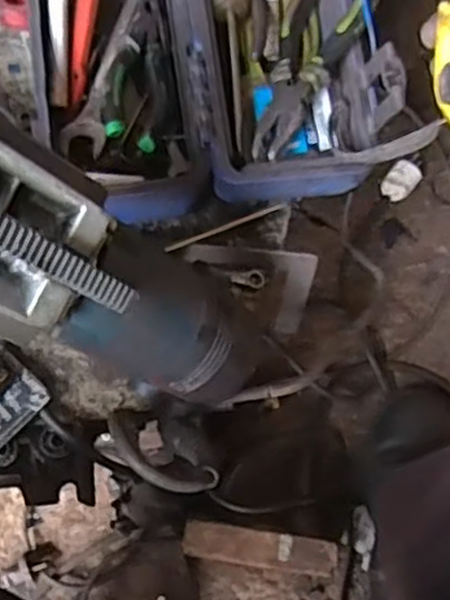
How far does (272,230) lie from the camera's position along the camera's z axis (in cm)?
60.1

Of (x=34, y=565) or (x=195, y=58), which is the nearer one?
(x=195, y=58)

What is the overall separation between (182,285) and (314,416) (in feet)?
1.390

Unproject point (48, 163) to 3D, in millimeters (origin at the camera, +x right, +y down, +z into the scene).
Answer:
(-83, -63, 350)

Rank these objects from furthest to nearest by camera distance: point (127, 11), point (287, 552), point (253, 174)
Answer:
point (287, 552), point (127, 11), point (253, 174)

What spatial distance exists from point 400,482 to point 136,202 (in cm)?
35.2

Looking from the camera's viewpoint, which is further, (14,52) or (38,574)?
(38,574)

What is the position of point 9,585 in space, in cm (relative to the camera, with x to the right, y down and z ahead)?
(-22.5, 29.9, 74.3)

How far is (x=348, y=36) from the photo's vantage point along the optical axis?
575 mm

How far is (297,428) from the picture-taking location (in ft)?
2.729

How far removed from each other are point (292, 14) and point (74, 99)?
0.177m

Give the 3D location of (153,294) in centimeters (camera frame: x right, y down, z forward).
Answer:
(-4.2, -0.3, 43.5)

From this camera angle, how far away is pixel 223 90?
56.0cm

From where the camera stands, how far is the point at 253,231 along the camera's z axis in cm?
59.6

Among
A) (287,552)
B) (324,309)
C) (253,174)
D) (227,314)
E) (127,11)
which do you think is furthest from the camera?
(324,309)

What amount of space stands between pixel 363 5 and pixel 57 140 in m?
0.241

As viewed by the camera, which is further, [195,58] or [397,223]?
[397,223]

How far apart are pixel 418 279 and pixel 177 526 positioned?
40.8 cm

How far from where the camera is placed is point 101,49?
0.595 m

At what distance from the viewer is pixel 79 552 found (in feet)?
2.585

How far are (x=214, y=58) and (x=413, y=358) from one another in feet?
1.513

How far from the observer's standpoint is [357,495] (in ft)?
2.723

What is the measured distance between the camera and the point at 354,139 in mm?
568
